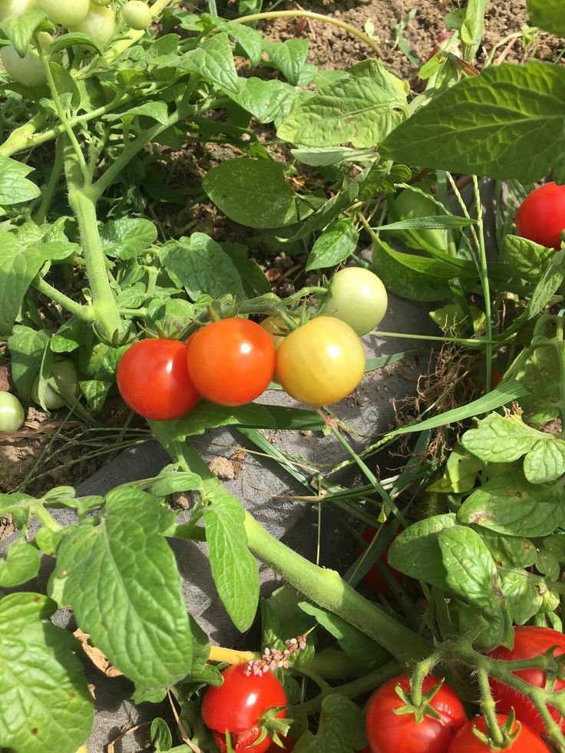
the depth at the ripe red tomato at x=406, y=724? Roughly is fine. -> 270 mm.
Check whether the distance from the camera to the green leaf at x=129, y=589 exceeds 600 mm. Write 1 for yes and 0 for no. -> 0
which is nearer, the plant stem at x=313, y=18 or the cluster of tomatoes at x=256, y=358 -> The cluster of tomatoes.
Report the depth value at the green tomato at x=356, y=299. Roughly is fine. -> 314 mm.
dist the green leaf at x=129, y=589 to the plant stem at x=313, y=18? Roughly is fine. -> 263 mm.
